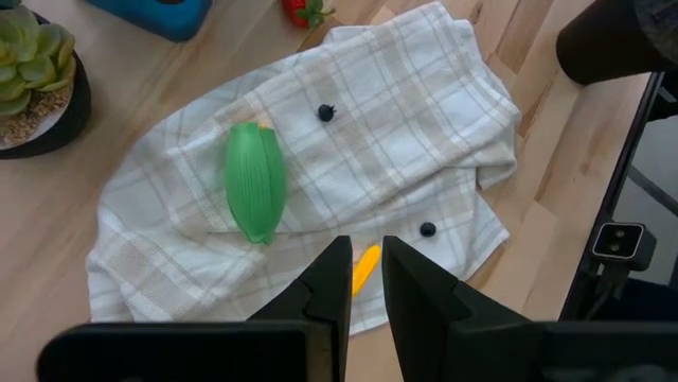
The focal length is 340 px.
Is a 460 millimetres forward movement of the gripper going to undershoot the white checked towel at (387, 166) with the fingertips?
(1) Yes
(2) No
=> 2
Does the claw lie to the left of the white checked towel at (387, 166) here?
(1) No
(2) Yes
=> 2
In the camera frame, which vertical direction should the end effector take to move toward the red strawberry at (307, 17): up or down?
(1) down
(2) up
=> 2
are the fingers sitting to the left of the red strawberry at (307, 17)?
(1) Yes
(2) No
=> 2
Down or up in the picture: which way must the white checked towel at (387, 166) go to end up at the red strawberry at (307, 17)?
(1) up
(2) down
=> 1
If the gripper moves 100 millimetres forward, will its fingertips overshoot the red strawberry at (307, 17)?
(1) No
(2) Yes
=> 1
